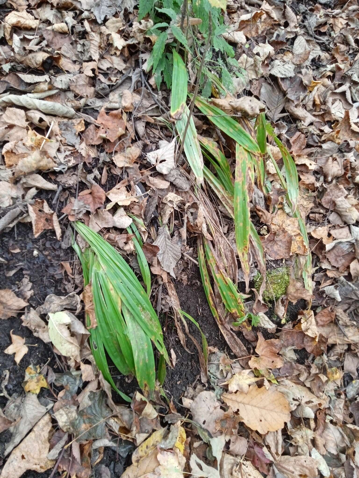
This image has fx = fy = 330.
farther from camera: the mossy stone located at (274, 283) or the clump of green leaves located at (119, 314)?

The mossy stone.

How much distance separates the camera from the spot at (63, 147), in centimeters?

About 59.0cm.

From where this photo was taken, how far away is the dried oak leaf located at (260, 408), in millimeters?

About 593mm.

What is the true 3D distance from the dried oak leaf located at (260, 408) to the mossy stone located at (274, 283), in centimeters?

About 24.7cm.

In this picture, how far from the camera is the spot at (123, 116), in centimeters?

About 64.2cm.

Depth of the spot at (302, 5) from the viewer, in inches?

About 36.8in.

